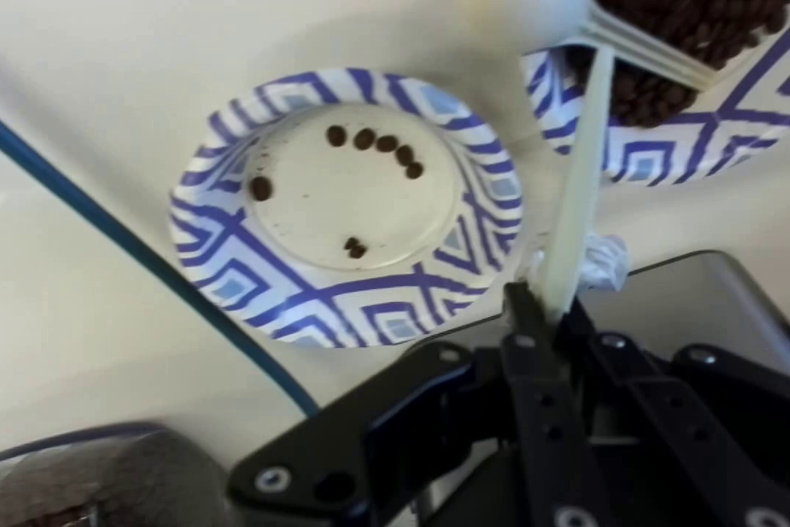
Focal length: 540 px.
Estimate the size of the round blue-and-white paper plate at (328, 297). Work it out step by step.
True size ≈ 14.4 cm
Edge pixels: (171, 208), (521, 208)
Size in pixels = 521 - 171 = 350 px
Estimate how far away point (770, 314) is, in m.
0.303
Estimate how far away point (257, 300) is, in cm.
26.0
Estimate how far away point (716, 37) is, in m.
0.219
